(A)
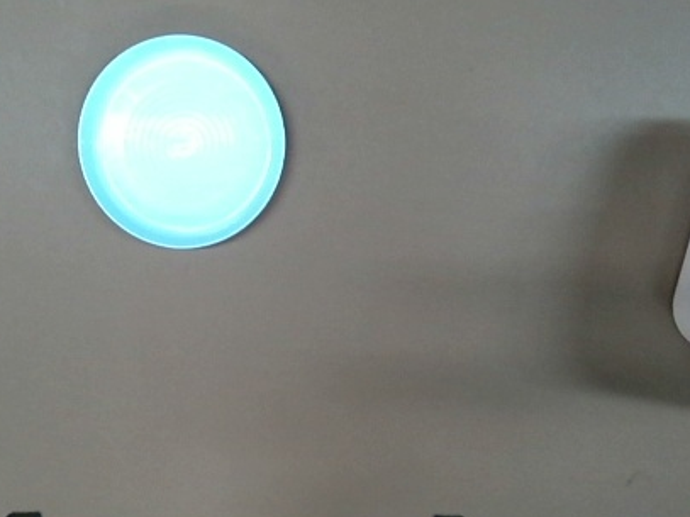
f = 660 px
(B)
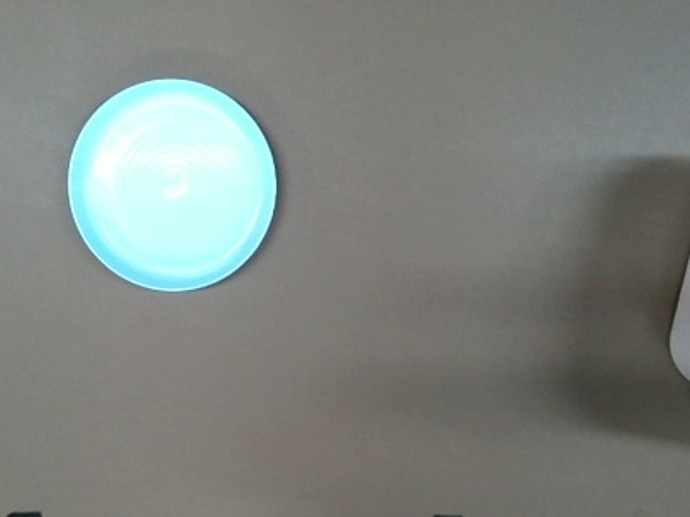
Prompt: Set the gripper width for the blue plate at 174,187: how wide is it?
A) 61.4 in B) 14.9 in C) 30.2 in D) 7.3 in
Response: D) 7.3 in

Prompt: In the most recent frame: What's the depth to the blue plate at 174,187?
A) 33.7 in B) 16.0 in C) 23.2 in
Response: C) 23.2 in

